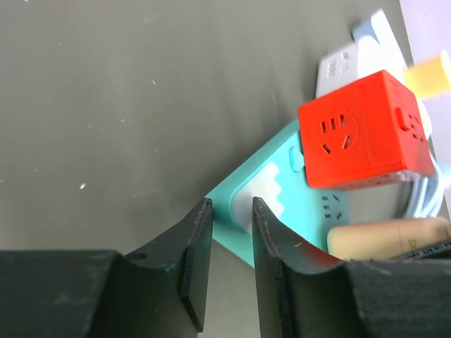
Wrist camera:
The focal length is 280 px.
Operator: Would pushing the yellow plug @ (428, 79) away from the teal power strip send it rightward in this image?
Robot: Yes.
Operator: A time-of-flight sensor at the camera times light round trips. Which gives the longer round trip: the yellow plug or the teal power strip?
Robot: The yellow plug.
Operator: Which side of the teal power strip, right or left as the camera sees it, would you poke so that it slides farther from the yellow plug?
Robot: Right.
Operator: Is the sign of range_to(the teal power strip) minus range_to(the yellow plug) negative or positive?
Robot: Negative.
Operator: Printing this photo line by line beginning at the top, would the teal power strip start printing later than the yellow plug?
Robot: Yes.
